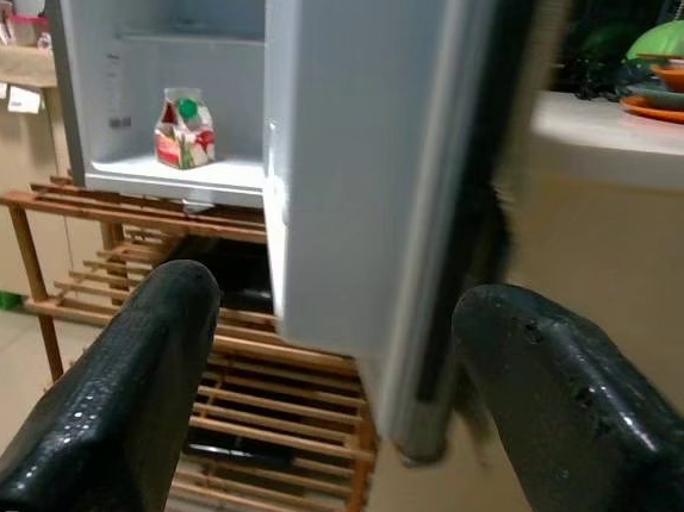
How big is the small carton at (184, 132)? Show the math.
Actual size: about 11.8 cm
Edges: (184, 88), (184, 168)
Size in the image = 168 - 88 = 80 px
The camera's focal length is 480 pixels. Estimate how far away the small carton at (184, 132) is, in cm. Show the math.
Distance from the camera = focal length * actual size / size in the image = 480 * 11.8 / 80 = 70.8 cm
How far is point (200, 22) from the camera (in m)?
0.91
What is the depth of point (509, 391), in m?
0.08
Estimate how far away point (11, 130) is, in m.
1.21
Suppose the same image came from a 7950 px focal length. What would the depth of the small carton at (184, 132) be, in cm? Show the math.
Distance from the camera = focal length * actual size / size in the image = 7950 * 11.8 / 80 = 1172.6 cm
